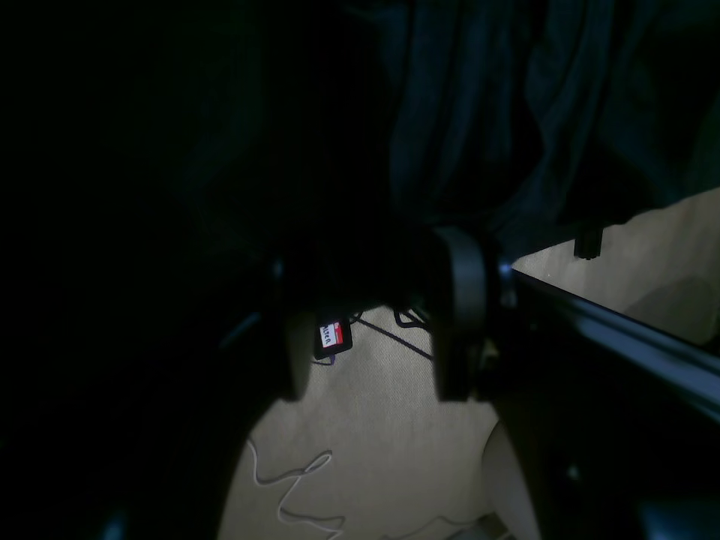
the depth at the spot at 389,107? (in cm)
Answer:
14.1 centimeters
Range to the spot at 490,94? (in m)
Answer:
0.158 meters
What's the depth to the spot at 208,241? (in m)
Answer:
0.143 meters
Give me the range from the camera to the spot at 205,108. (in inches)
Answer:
5.1 inches
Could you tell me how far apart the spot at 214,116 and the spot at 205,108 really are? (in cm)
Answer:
0.3 centimeters
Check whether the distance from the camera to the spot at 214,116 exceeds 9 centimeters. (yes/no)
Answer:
yes
